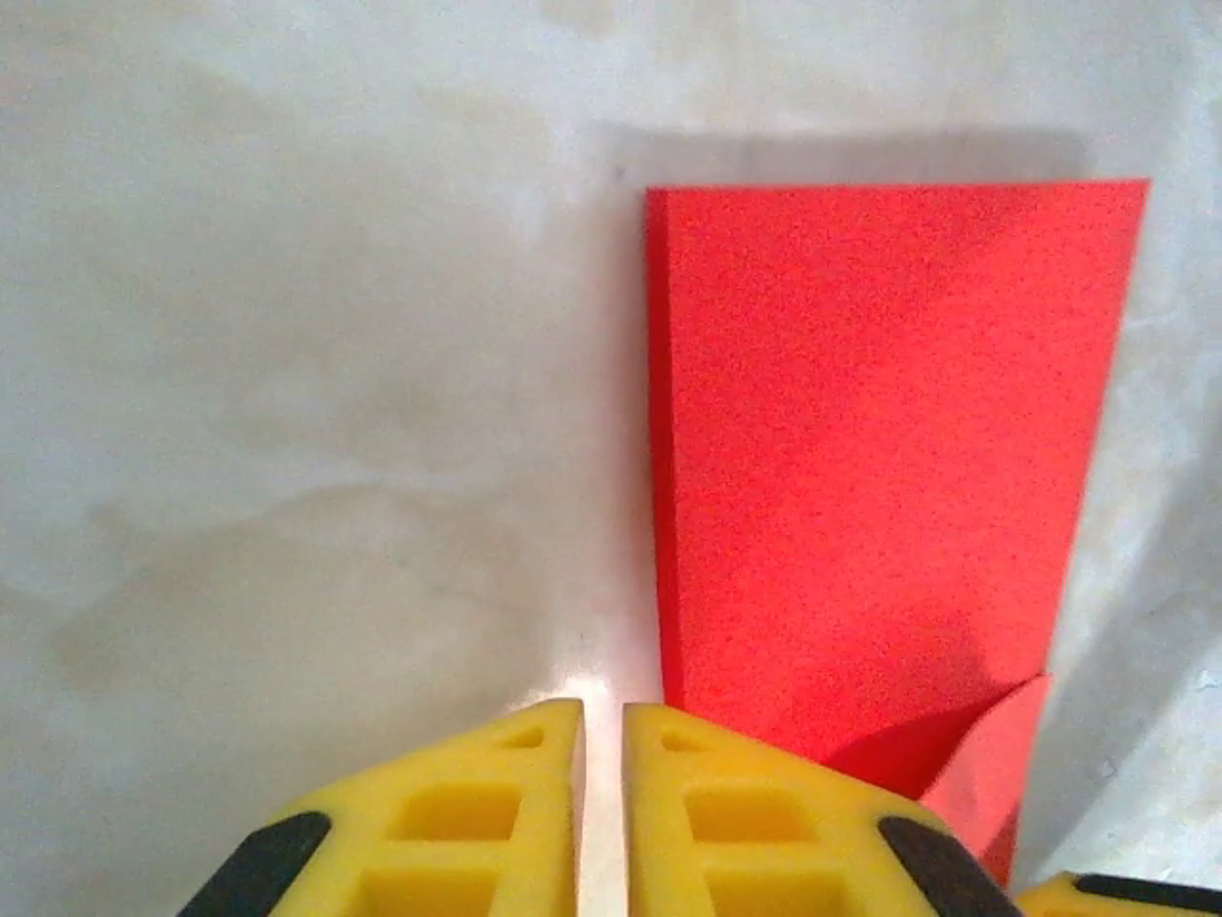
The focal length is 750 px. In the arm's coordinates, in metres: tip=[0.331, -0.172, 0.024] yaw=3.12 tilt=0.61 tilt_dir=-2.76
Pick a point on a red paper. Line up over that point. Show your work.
Red paper: at (881, 362)
Where the gripper would land: (561, 699)
Offset right in the picture ≈ 0.049 m
Offset up in the picture ≈ 0.044 m
Picture right, in the arm's axes = (cos(yaw), sin(yaw)) = (cos(3.12), sin(3.12)) = (-1.000, 0.022)
Picture up, in the arm's axes = (-sin(yaw), cos(yaw)) = (-0.022, -1.000)
Move = offset right · picture right + offset up · picture up = 0.049 · (-1.000, 0.022) + 0.044 · (-0.022, -1.000) = (-0.050, -0.043) m
New position = tip + move = (0.331, -0.172) + (-0.050, -0.043) = (0.281, -0.215) m
Length of the move = √((-0.050)² + (-0.043)²) = 0.066 m
Already lined up (within 0.02 m)? 0.066 ≥ 0.02, so no
